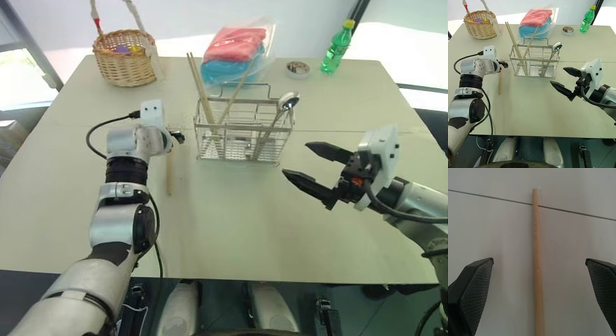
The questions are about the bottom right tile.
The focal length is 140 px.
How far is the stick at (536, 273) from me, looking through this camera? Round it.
about 4 inches
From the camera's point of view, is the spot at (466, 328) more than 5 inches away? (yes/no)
no
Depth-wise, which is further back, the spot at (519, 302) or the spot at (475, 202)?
the spot at (475, 202)
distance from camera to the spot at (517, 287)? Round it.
about 4 inches
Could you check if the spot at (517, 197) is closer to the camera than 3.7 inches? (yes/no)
no
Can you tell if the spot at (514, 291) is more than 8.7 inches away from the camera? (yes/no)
no
